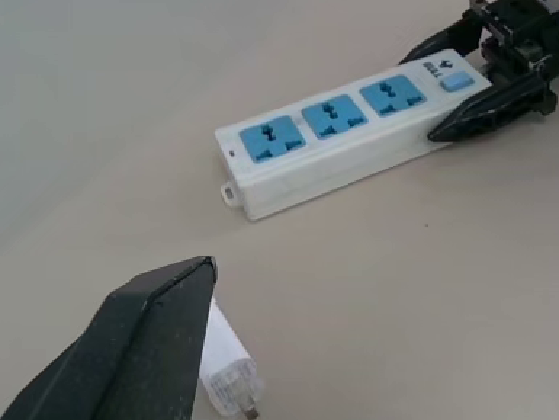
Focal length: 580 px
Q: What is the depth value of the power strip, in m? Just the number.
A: 0.337
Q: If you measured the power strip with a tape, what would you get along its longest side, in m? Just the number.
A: 0.165
